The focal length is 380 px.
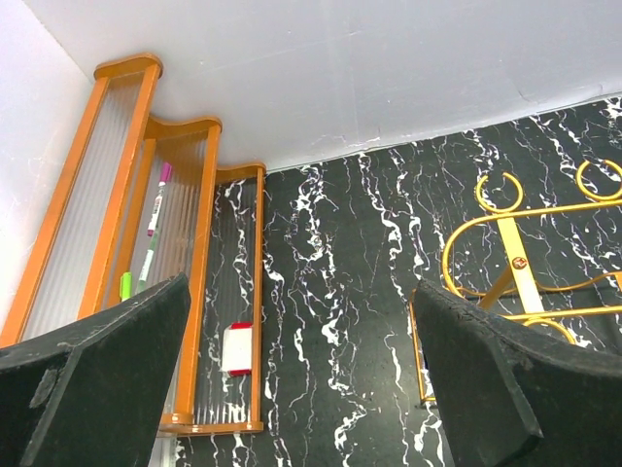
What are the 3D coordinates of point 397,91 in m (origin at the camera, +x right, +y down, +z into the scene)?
(0.167, -0.258, 0.681)

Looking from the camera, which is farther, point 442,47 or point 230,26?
point 442,47

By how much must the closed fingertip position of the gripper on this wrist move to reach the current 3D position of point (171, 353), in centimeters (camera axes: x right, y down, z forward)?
(-4.3, 2.1, -2.0)

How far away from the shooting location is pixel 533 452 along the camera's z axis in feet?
0.238

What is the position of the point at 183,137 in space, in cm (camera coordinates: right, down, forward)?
(-21.8, -17.8, 68.7)

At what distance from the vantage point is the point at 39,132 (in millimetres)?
475

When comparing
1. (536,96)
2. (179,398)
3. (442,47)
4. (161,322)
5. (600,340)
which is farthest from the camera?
(536,96)

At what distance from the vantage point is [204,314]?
660 millimetres

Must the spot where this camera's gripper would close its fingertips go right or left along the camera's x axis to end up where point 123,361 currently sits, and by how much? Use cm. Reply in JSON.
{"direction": "left", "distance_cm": 4.4}

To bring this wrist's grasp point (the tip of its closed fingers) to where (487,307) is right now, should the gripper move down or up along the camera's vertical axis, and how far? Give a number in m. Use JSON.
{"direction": "down", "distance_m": 0.049}

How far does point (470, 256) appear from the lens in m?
0.620

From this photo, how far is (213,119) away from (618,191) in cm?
69.6

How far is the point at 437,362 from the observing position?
4.72 inches

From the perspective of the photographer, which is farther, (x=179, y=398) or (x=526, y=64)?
(x=526, y=64)

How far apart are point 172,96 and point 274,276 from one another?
13.85 inches

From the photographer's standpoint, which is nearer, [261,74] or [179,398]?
[179,398]

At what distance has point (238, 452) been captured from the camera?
0.548 meters

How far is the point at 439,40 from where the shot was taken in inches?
23.88

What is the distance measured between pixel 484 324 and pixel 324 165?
69.5 cm

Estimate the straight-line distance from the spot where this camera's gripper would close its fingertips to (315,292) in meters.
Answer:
0.500

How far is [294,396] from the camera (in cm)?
57.0

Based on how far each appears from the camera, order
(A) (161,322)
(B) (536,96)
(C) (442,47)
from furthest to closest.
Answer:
(B) (536,96)
(C) (442,47)
(A) (161,322)

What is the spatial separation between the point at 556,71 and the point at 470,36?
0.202 meters

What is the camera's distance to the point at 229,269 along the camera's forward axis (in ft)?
2.277

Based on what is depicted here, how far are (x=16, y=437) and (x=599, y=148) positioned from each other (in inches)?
33.61

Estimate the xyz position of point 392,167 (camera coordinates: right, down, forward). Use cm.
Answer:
(17.0, -13.1, 73.5)

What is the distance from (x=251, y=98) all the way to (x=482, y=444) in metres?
0.653
